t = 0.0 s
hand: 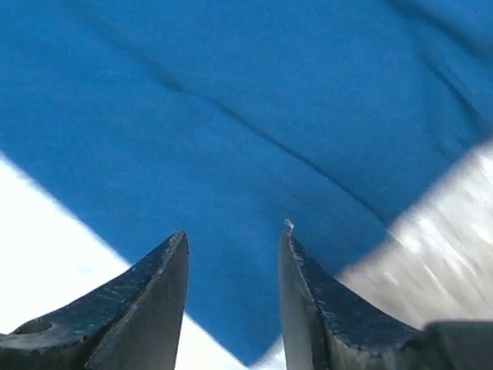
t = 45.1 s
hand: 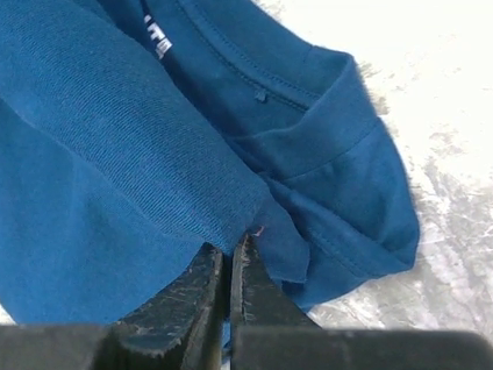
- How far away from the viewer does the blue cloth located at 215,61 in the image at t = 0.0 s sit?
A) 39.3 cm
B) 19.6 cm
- B
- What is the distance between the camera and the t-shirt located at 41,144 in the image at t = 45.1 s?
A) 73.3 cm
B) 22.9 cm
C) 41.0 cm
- B
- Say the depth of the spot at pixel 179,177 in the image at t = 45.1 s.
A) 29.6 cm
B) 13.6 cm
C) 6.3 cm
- B
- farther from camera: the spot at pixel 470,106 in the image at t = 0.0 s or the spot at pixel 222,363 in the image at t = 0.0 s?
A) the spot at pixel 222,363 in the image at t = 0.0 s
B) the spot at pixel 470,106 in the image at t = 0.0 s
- A
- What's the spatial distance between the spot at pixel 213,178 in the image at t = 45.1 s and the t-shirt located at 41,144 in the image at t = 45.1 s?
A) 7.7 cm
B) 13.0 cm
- B
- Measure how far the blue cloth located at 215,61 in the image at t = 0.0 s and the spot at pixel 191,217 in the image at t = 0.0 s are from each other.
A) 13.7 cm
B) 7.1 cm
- B
